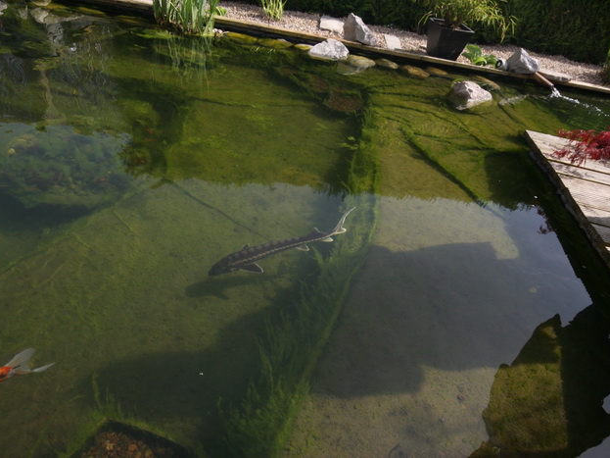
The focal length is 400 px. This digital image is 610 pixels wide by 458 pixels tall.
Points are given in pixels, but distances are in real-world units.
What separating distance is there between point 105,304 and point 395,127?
3.59 metres

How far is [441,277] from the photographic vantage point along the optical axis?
276cm

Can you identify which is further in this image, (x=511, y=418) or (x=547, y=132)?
(x=547, y=132)

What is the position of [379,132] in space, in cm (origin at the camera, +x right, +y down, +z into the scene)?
(81, -104, 441)

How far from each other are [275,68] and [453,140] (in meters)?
2.65

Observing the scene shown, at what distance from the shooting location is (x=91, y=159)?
10.5ft

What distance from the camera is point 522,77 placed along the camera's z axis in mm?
7065

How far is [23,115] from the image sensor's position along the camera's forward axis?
142 inches

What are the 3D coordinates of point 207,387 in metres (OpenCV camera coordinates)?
(-0.46, 0.74, 1.90)

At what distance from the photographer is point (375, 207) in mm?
3254

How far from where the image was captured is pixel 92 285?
2.29 metres

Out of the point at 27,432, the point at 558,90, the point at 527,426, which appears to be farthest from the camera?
the point at 558,90

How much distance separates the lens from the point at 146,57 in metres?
5.35

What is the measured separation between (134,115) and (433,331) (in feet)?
11.0

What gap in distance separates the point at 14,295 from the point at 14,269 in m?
0.19

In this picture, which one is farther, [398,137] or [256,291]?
[398,137]

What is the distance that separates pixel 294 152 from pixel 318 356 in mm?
2182

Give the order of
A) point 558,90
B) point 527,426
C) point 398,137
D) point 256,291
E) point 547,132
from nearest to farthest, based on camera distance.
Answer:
point 527,426, point 256,291, point 398,137, point 547,132, point 558,90

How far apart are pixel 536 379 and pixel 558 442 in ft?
1.18

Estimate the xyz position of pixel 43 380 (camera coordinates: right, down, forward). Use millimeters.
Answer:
(-1183, 682, 1827)

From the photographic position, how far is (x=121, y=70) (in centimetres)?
482

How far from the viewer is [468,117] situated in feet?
17.3

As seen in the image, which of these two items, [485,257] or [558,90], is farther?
[558,90]
